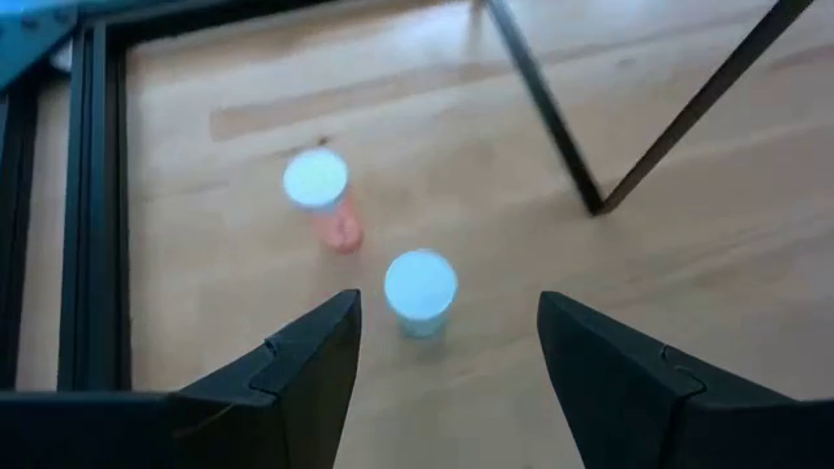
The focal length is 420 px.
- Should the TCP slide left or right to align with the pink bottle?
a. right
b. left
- b
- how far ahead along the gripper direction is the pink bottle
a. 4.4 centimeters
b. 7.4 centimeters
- b
